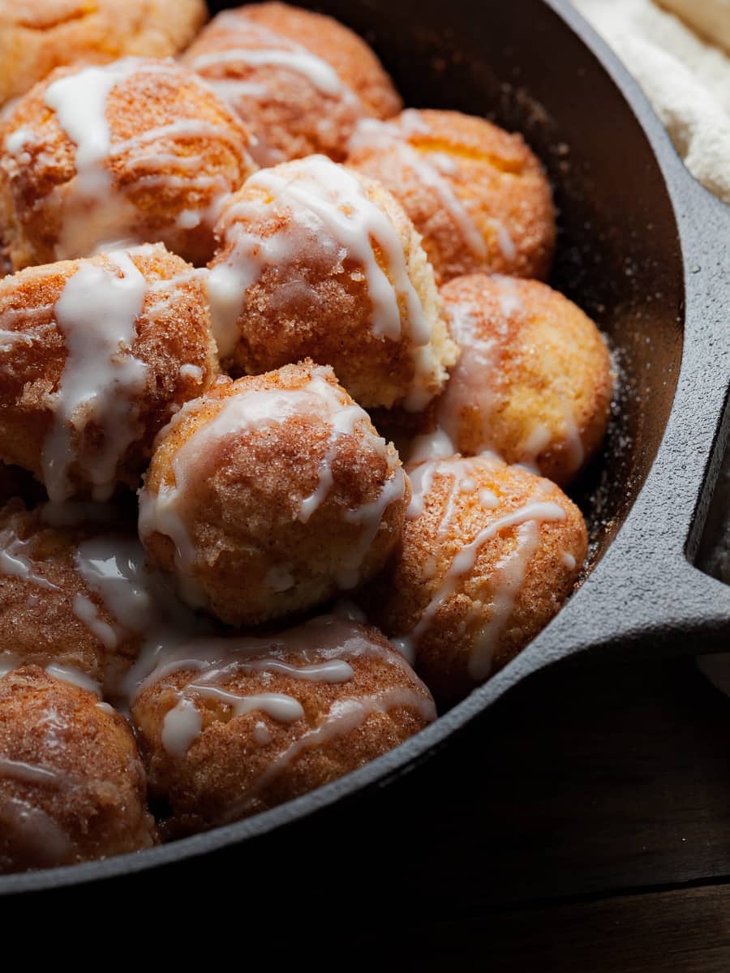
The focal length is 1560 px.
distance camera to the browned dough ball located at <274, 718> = 0.275 metres
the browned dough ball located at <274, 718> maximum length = 0.050 metres
